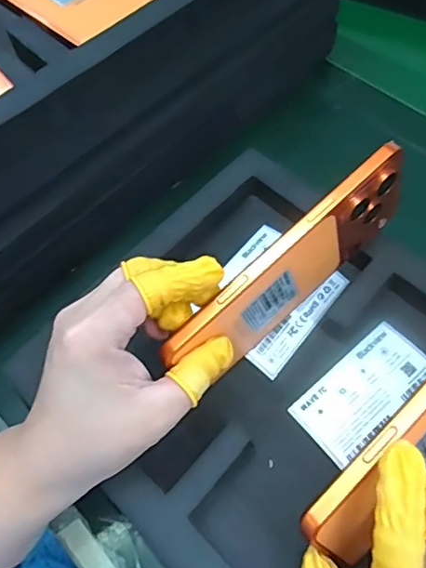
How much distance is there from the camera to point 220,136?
0.390m

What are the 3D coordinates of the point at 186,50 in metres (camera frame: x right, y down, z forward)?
(-0.017, -0.150, 0.321)

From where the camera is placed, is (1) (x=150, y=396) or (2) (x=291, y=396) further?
(2) (x=291, y=396)

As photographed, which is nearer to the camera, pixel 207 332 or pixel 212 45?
pixel 207 332

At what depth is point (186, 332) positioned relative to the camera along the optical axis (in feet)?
0.822

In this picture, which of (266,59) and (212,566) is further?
(266,59)

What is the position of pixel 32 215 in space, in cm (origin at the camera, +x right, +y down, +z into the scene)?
(-10.8, -4.2, 30.9)

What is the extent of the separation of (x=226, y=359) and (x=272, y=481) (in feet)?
0.265

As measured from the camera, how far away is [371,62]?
1.642 ft

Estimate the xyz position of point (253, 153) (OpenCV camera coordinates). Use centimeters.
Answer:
(2.9, -9.3, 36.2)

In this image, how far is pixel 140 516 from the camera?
0.268 meters

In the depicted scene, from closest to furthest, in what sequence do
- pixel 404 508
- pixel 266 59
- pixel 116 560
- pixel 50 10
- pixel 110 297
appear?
pixel 404 508, pixel 110 297, pixel 116 560, pixel 50 10, pixel 266 59

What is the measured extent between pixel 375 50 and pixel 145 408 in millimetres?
433

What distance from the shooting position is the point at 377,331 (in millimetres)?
319

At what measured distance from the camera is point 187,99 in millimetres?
347

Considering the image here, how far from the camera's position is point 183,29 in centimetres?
30.7

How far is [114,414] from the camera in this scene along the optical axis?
233 mm

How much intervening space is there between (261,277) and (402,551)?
0.125 m

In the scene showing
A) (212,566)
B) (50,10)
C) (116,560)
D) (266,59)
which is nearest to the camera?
(212,566)

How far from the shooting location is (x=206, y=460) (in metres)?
0.277

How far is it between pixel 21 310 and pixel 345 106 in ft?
0.980

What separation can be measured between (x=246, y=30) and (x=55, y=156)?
0.162 metres
